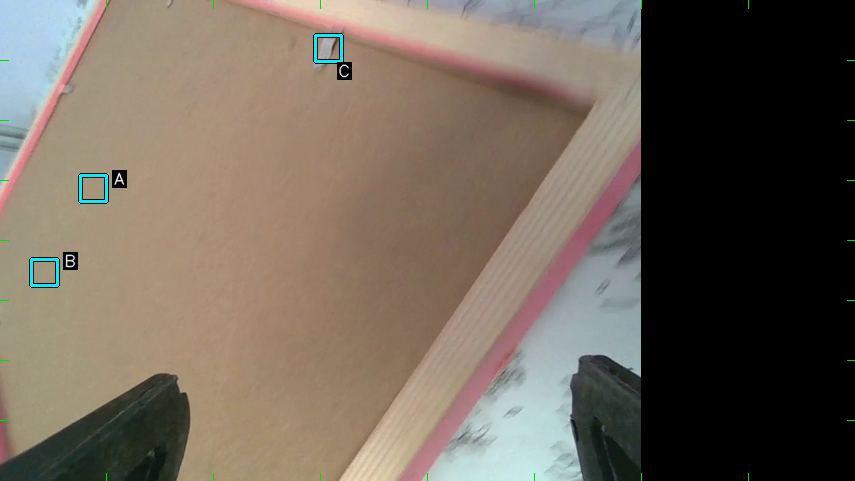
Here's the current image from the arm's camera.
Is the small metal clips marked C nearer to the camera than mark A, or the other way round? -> the small metal clips marked C
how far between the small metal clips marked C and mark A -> 0.22 meters
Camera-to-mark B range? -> 0.34 meters
